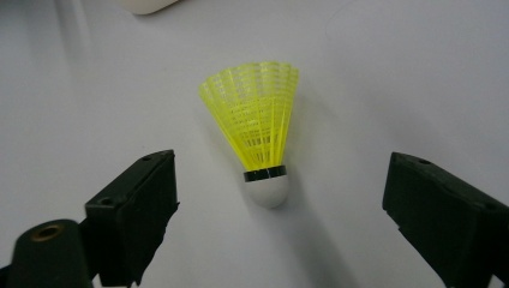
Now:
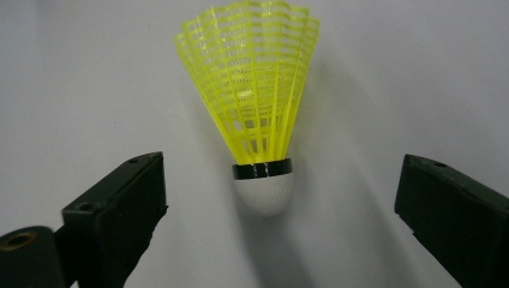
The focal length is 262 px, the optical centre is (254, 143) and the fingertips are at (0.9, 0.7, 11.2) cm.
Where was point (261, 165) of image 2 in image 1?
[264, 170]
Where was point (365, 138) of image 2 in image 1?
[338, 148]
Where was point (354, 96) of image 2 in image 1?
[328, 118]
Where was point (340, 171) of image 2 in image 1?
[322, 172]
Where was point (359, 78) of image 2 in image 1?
[331, 105]
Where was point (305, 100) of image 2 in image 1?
[292, 122]
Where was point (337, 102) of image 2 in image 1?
[316, 123]
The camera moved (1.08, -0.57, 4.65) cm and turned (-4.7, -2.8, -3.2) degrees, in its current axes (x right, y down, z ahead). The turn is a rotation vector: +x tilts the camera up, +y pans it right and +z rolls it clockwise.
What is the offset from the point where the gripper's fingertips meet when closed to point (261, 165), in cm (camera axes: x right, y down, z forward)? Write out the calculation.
In image 1: (264, 170)
Lens distortion: small
Without the rotation = (264, 170) rotated by (4.7, 2.8, 3.2) degrees = (276, 149)
Disparity in y = 149 - 165 = -16 px
Pixels from centre = 149 - 143 = 6 px
Depth = (focal length * move down - pixels from centre * move ahead) / disparity = (262 * (-0.57) - 6 * 4.65) / (-16) = (-149.34 - 27.9) / (-16) = -177.24 / (-16) = 11.1 cm
Right of the camera = (x - centre x) * depth / focal length = (261 - 254) * 11.1 / 262 = 0.3 cm
Down from the camera = (y - centre y) * depth / focal length = (165 - 143) * 11.1 / 262 = 0.9 cm
From the fingertips = (right, down, depth) - fingertips = (0.3, 0.9, 11.1) - (0.9, 0.7, 11.2) = (-0.6, 0.2, -0.1) cm
Would closing now pinch that exact spot? yes
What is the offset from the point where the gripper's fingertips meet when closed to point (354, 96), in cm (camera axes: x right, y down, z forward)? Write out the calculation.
In image 1: (328, 118)
Lens distortion: small
Without the rotation = (328, 118) rotated by (4.7, 2.8, 3.2) degrees = (345, 100)
Disparity in x = 345 - 354 = -9 px, too small to triangulate
Estimated depth ≈ 13.4 cm
Right of the camera = (x - centre x) * depth / focal length = (354 - 254) * 13.4 / 262 = 5.1 cm
Down from the camera = (y - centre y) * depth / focal length = (96 - 143) * 13.4 / 262 = -2.4 cm
From the fingertips = (right, down, depth) - fingertips = (5.1, -2.4, 13.4) - (0.9, 0.7, 11.2) = (4.2, -3.1, 2.2) cm
Would closing now pinch that exact spot? no
